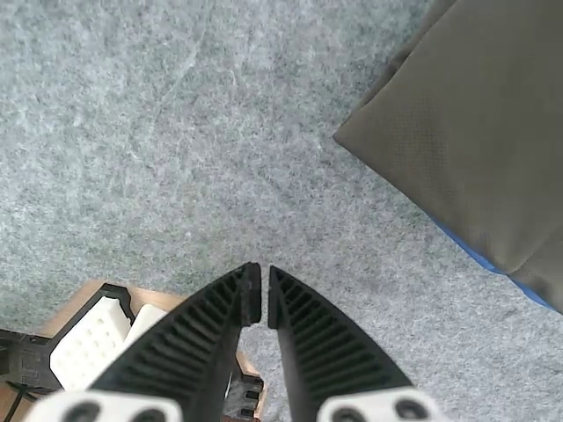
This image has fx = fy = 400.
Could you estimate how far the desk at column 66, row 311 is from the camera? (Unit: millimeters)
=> roughly 248mm
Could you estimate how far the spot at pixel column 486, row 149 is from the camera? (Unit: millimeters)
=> roughly 160mm
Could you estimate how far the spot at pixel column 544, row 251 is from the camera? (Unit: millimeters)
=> roughly 173mm
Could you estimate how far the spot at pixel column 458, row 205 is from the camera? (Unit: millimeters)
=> roughly 171mm
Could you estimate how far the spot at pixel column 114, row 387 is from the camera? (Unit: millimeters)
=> roughly 80mm
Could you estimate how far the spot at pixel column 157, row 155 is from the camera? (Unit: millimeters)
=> roughly 209mm
